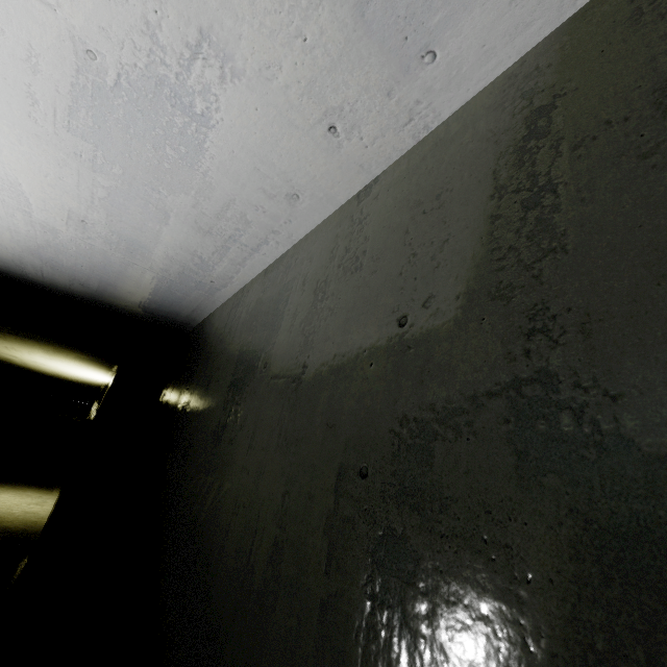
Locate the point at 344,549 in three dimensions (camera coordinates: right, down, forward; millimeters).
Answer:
(31, 612, 943)

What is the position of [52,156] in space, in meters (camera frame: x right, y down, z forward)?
(-1.71, -1.07, 2.03)

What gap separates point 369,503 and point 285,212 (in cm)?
175

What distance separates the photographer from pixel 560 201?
0.82 m

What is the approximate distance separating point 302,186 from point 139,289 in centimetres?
260

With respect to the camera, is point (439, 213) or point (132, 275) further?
point (132, 275)

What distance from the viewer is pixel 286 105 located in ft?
4.85

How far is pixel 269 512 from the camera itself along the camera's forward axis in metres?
1.32

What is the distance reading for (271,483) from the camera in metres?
1.38

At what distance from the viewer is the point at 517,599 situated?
590 mm

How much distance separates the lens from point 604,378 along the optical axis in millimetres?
611

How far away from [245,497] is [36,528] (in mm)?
8358

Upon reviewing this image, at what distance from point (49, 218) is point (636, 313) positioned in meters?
3.59

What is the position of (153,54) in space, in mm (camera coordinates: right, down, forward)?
(-747, -1158, 1386)

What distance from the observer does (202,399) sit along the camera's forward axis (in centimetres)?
269

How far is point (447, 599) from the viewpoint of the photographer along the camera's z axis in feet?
2.23

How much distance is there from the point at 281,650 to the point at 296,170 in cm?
198

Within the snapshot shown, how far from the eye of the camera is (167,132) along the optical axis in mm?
1722

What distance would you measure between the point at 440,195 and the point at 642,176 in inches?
23.9

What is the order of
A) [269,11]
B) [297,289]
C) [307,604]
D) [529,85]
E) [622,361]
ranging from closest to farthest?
[622,361] → [307,604] → [529,85] → [269,11] → [297,289]

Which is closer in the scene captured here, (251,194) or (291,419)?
(291,419)

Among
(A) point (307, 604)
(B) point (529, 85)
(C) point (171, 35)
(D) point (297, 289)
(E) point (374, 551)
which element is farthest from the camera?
(D) point (297, 289)

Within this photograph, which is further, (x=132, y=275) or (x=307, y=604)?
(x=132, y=275)
